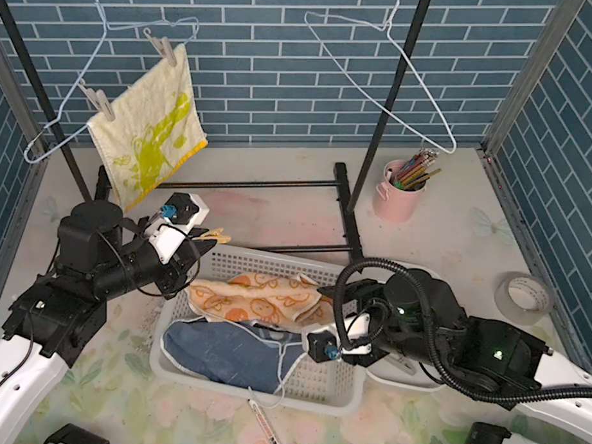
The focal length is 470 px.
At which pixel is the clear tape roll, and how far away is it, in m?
(526, 299), 0.965 m
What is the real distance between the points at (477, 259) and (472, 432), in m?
0.431
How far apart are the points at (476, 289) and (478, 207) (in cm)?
22.5
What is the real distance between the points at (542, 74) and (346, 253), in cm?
60.5
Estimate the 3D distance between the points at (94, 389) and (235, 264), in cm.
33.7
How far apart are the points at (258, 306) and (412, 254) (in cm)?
38.7
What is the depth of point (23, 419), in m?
0.464
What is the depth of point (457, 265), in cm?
101.8
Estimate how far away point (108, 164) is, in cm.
79.1
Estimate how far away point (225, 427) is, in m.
0.809
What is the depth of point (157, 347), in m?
0.790
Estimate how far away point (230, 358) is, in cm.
83.0
